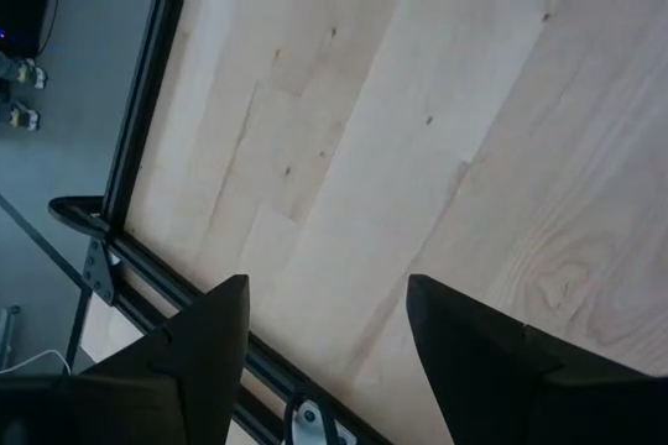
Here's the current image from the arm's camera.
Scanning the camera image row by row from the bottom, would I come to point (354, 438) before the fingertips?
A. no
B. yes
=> B.
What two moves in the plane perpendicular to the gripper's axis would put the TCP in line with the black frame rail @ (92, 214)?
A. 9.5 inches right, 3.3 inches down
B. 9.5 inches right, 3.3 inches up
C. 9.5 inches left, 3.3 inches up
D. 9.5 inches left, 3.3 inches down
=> D.
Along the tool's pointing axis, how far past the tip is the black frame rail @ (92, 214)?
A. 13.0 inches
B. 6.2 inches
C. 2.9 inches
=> A.
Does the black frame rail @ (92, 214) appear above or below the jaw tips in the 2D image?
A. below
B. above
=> B.
